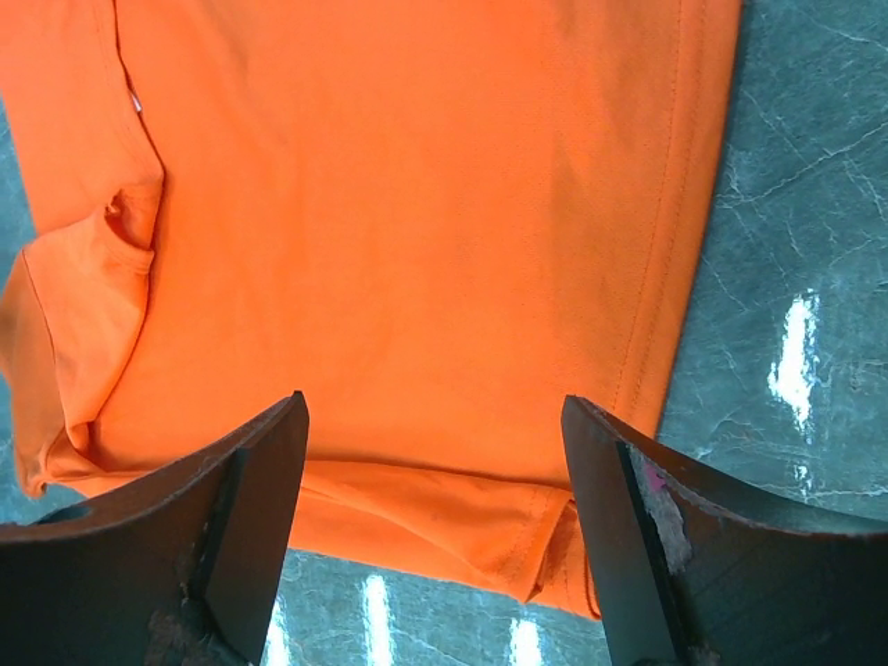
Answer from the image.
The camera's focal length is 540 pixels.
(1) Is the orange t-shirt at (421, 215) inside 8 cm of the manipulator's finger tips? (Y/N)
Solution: N
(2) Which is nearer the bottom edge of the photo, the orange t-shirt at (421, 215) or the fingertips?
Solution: the fingertips
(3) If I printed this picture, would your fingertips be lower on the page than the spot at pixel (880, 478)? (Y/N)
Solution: N
